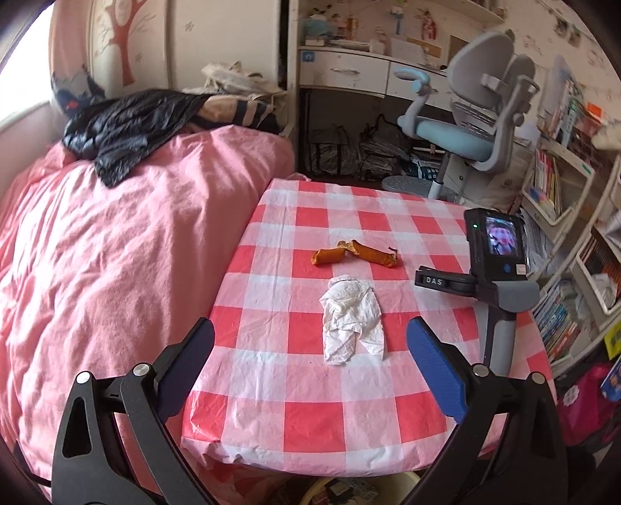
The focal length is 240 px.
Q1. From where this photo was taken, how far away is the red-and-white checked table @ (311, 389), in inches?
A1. 8.3 in.

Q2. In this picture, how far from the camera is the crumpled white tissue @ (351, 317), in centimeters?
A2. It's roughly 26.3 cm from the lens.

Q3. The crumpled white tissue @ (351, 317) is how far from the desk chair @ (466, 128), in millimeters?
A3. It's about 744 mm.

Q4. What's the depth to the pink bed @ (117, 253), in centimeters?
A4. Depth: 24.9 cm.

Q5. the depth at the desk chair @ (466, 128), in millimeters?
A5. Estimated at 584 mm.

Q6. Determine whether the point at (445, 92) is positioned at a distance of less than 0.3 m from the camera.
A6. no

